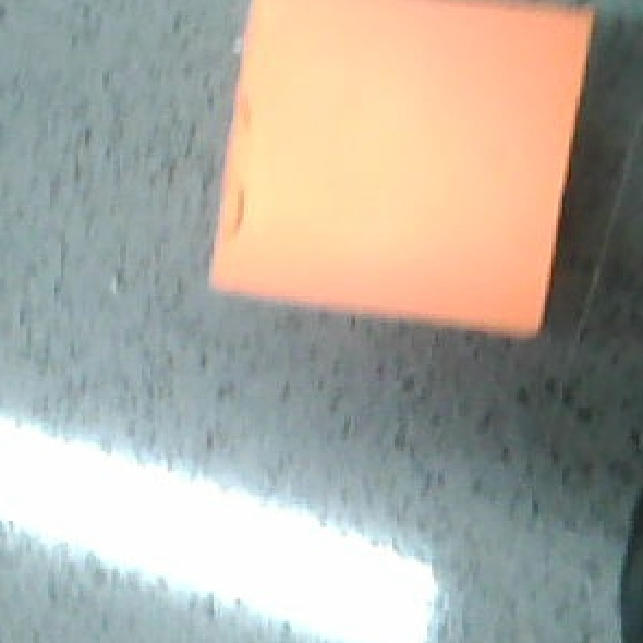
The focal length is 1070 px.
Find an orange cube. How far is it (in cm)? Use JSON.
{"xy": [404, 116], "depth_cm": 19.4}
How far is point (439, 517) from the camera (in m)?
0.249
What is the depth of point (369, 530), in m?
0.251
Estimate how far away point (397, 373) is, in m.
0.251
